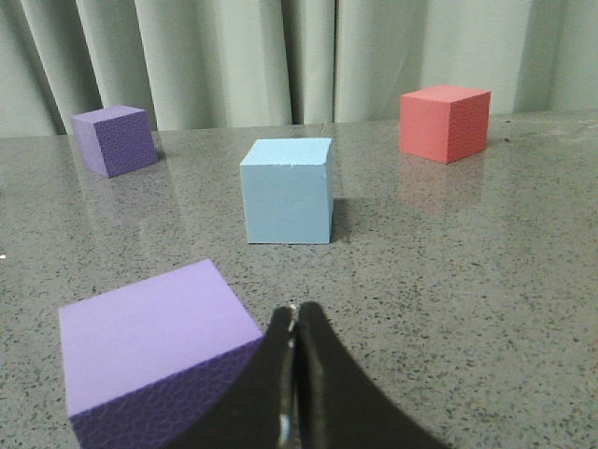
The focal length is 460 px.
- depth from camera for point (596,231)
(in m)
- About 0.313 meters from the camera.
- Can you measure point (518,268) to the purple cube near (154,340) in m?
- Just about 0.221 meters.
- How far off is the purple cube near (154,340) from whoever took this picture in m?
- Depth: 0.157 meters.
